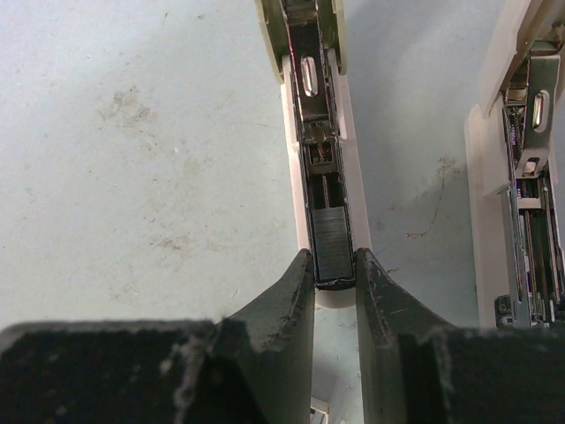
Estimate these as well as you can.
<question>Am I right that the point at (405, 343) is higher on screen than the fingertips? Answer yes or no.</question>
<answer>No.</answer>
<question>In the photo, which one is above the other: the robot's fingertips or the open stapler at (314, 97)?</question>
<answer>The open stapler at (314, 97) appears above the robot's fingertips in the photo.</answer>
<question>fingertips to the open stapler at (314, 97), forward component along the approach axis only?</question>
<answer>The open stapler at (314, 97) is 3.5 centimetres ahead.</answer>
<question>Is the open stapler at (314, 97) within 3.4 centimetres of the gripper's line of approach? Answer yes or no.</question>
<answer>No</answer>
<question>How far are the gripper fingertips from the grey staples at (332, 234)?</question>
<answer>About 1.5 centimetres from the grey staples at (332, 234).</answer>
